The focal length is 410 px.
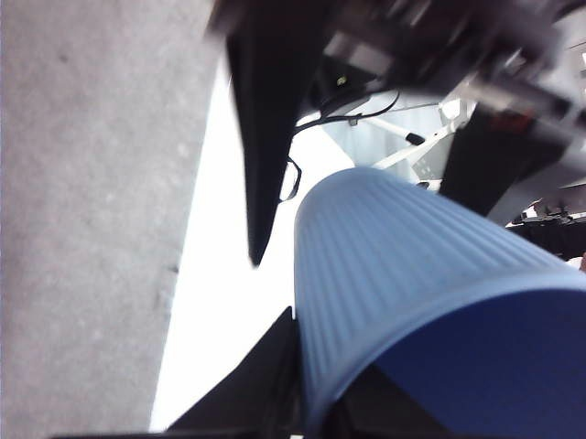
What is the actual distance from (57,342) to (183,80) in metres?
0.24

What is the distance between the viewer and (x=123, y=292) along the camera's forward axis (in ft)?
0.93

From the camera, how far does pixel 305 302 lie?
9.9 centimetres

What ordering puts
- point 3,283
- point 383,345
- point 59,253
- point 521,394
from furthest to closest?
point 59,253 > point 3,283 > point 521,394 > point 383,345

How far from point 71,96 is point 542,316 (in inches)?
11.62

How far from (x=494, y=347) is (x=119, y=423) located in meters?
0.24

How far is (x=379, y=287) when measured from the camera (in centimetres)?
8.1

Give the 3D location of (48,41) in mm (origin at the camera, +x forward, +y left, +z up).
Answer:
(271, 167, 116)

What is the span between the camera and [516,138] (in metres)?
0.17

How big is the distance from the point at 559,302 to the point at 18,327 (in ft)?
0.83

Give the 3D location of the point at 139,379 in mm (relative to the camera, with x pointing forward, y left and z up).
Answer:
(281, 111, -108)

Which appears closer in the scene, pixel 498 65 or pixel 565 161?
pixel 498 65

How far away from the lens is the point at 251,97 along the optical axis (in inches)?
4.57

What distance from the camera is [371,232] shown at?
0.325 feet

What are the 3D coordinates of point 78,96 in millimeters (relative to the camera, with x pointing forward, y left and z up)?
(283, 153, 83)

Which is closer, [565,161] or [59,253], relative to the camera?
[565,161]

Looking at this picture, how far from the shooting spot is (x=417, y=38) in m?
0.13

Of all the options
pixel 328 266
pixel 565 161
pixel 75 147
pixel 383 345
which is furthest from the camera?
pixel 75 147

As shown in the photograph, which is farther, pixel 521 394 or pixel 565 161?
pixel 565 161

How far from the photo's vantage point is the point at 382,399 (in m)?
0.08

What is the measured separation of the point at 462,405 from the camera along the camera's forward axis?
128 millimetres

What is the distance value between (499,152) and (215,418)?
0.16 meters

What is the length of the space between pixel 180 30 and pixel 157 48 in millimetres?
43
